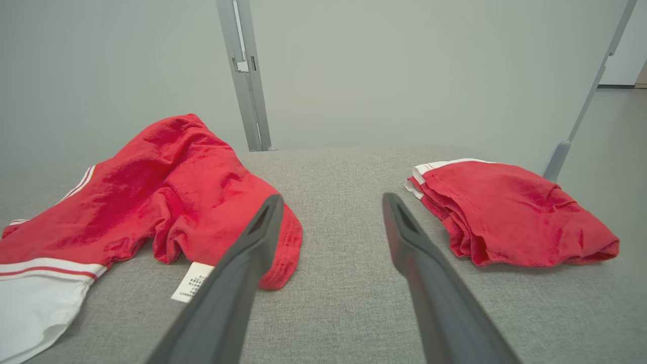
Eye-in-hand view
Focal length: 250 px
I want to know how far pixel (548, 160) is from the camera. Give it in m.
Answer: 0.83 metres
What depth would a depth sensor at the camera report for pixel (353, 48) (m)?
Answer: 0.65 metres
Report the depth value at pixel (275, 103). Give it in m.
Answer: 0.72 metres
